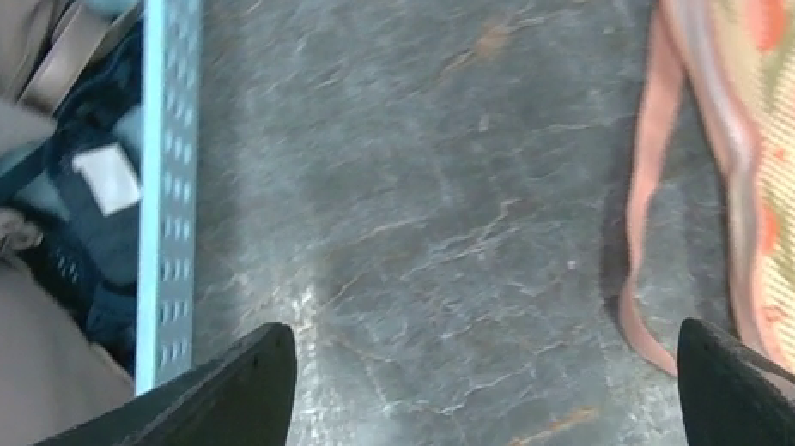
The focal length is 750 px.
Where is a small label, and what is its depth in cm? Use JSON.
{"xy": [103, 167], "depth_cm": 28.2}
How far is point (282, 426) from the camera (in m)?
0.14
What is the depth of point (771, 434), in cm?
9.7
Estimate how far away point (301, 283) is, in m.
0.31
